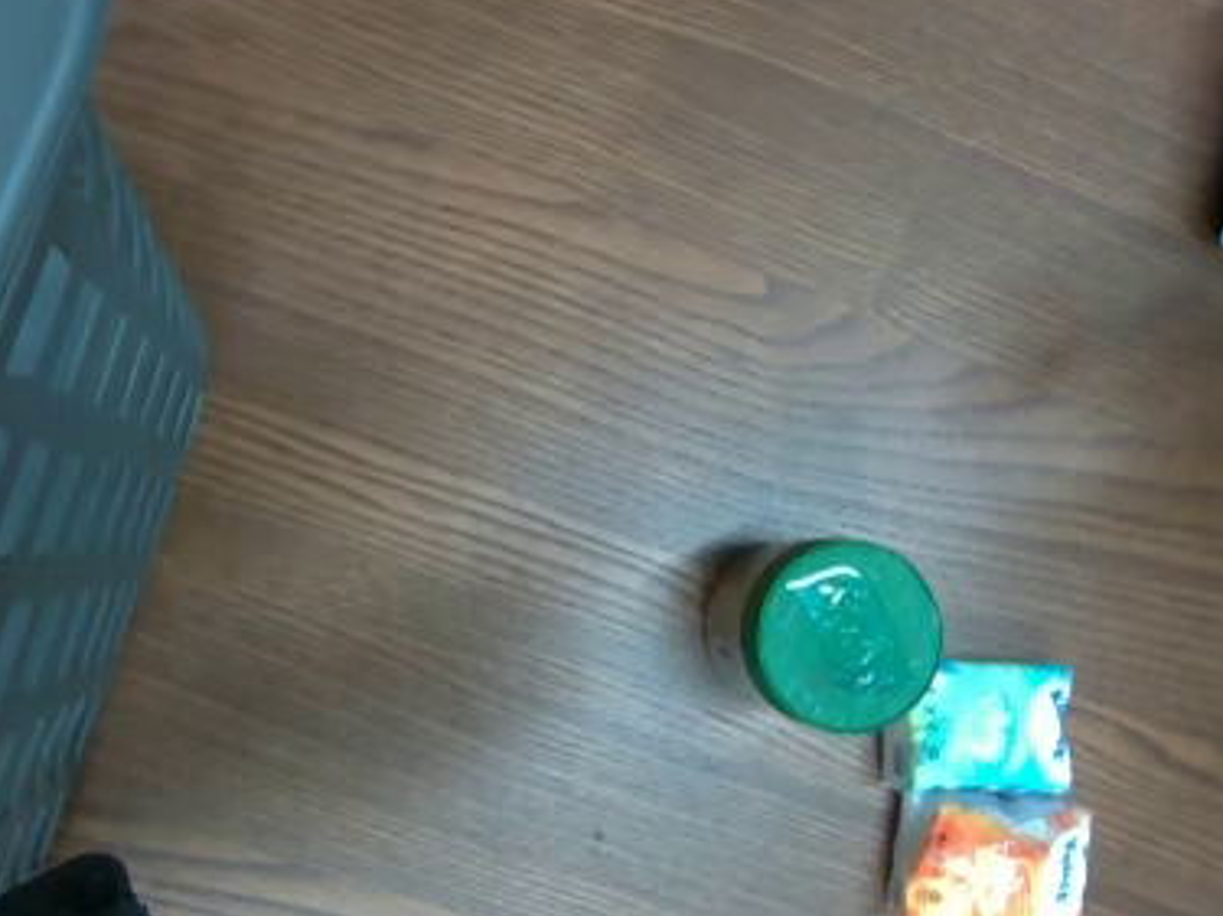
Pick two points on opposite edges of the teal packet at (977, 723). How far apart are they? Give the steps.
Actual span ≈ 4.8 cm
Endpoints: (976, 785), (979, 661)
Span in the image = sqrt((979 - 976)^2 + (785 - 661)^2) = 124 px
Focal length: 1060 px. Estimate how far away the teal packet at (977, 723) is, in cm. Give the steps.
Depth = focal length * actual span / span in the image = 1060 * 4.8 / 124 = 41.0 cm
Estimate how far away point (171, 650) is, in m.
0.40
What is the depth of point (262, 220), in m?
0.41
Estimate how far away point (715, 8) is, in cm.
44.2
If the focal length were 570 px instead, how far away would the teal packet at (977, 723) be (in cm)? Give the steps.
Depth = focal length * actual span / span in the image = 570 * 4.8 / 124 = 22.1 cm
